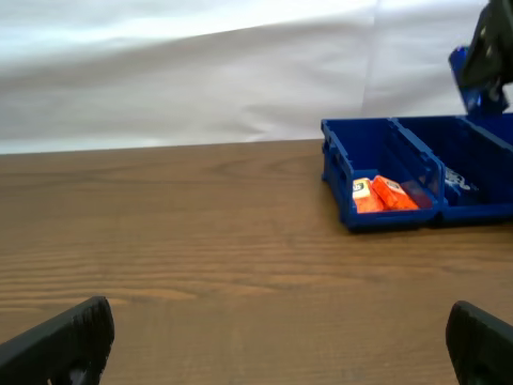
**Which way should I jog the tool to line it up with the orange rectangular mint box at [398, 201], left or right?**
Right.

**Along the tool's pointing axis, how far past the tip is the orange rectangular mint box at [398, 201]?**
Approximately 11.0 in.

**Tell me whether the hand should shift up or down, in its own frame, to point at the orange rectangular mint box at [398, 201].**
Down.

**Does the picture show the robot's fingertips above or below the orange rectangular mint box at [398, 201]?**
Below.

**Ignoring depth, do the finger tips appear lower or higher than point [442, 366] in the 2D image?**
Higher.

